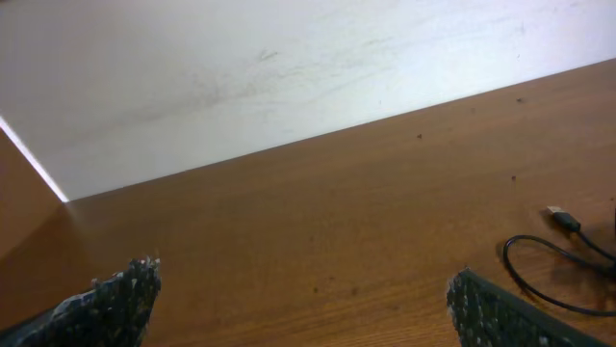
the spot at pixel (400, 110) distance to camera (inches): 24.3
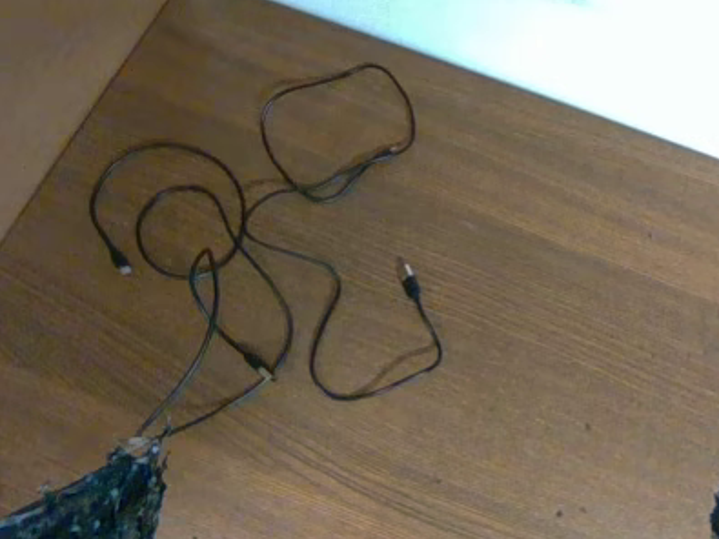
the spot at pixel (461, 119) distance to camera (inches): 23.1
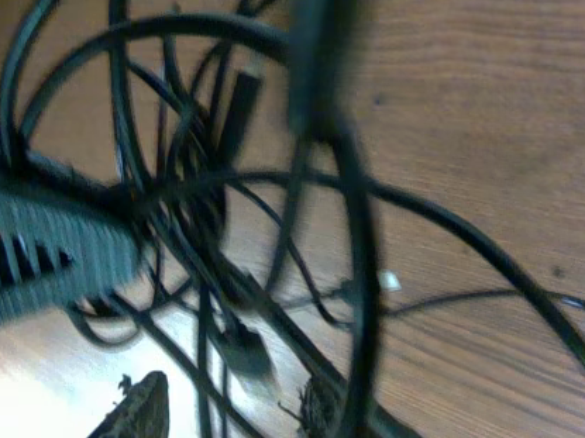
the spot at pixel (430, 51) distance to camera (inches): 10.5
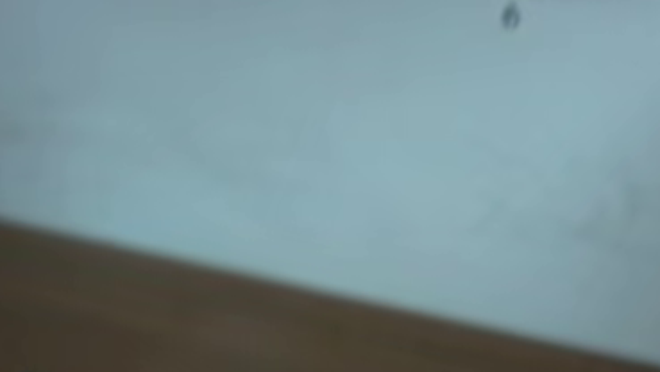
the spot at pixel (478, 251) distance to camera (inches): 24.8
